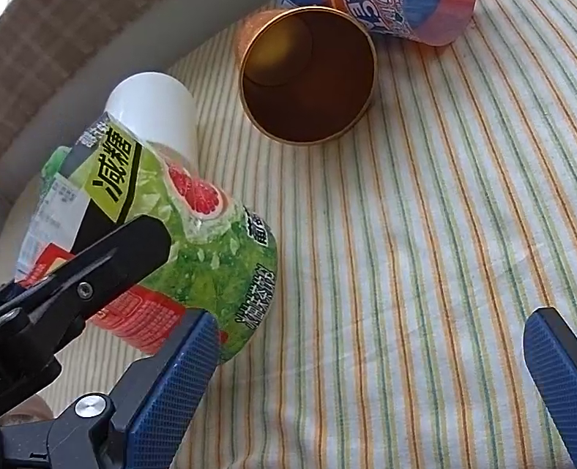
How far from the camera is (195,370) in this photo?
107 mm

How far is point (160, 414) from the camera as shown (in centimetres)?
8.7

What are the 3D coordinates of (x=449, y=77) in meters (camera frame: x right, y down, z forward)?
(0.080, -0.080, 0.209)

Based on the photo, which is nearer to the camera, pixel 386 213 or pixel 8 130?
pixel 386 213

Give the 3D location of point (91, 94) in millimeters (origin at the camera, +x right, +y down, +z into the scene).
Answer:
(-263, -172, 527)

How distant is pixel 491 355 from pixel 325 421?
0.07 metres

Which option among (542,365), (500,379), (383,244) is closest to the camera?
(542,365)

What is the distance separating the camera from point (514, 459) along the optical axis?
0.384ft

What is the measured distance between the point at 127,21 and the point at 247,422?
445mm

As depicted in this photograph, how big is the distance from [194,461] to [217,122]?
0.23 meters

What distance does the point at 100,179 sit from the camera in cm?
14.9

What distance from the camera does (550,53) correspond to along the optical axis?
0.18 metres

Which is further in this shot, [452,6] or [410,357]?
[452,6]

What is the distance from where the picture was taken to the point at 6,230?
1.916 feet

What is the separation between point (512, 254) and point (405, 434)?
0.08 meters

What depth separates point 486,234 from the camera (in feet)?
0.53

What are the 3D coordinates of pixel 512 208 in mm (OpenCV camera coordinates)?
(85, -9, 158)

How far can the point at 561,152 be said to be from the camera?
0.15 metres

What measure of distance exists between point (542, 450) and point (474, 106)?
0.15 meters

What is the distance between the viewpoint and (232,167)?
0.927 ft

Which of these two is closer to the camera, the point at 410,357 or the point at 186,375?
the point at 186,375

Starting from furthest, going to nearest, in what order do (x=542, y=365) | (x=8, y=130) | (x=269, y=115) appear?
(x=8, y=130) > (x=269, y=115) > (x=542, y=365)

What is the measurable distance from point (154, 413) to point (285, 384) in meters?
0.10
